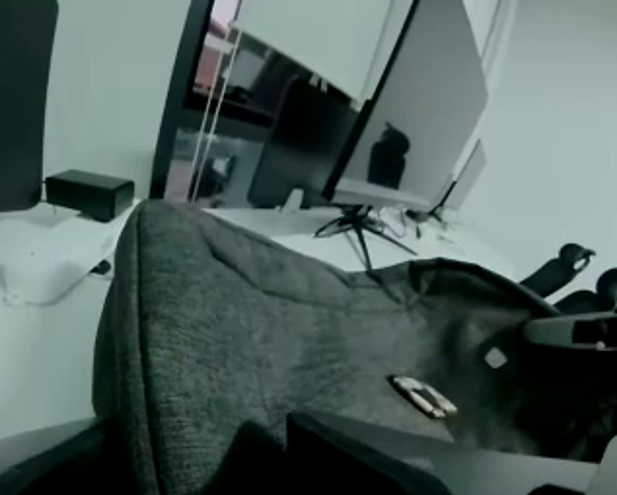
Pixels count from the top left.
Query: How far back is pixel <108, 135> relative to pixel <86, 18>, as seen by the camera? I need it in mm. Answer in a sentence.
Result: It's 127 mm deeper.
Query: Pixel <168, 90> — depth? I need it in mm. Tell me briefly.
Result: Close to 532 mm.
Query: Tell me the distance from the viewpoint to pixel <193, 0>. I need it in mm. Answer in a sentence.
Result: I'd estimate 473 mm.
Query: What distance is there between pixel <423, 106> and pixel <168, 90>? I need it in mm. Tell me briefly.
Result: Around 477 mm.
Query: Depth reading at pixel <423, 106>? I need it in mm. Answer in a sentence.
Result: I'd estimate 469 mm.
Query: In terms of distance to the camera, which is greater: pixel <324, 32> or pixel <333, 135>? Answer in a sentence.
Result: Pixel <324, 32> is more distant.
Query: need distance pixel <324, 32> to pixel <193, 0>
I need it in mm. Tell me briefly.
Result: Estimated: 455 mm.
Query: Find the distance between pixel <86, 18> and pixel <108, 135>. I need it in mm. Tell me briefly.
Result: Around 208 mm.
